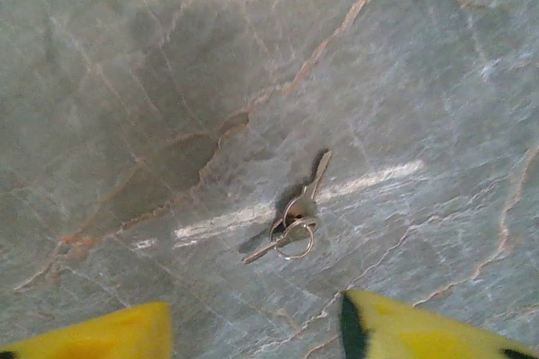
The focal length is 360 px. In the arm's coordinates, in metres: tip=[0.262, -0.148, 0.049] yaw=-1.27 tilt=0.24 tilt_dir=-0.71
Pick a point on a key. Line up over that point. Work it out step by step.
Key: at (307, 222)
Where the gripper would land: (232, 240)
Gap right in the image ≈ 0.027 m
Gap up in the image ≈ 0.004 m
Image right, in the arm's axes = (cos(yaw), sin(yaw)) = (cos(-1.27), sin(-1.27)) = (0.296, -0.955)
Image up, in the arm's axes = (-sin(yaw), cos(yaw)) = (0.955, 0.296)
Move = gap right × image right + gap up × image up = 0.027 × (0.296, -0.955) + 0.004 × (0.955, 0.296) = (0.012, -0.025) m
New position = tip + move = (0.262, -0.148) + (0.012, -0.025) = (0.274, -0.173) m
Distance to move = √(0.012² + (-0.025)²) = 0.028 m
Lined up already (within 0.02 m)? 0.028 ≥ 0.02, so no
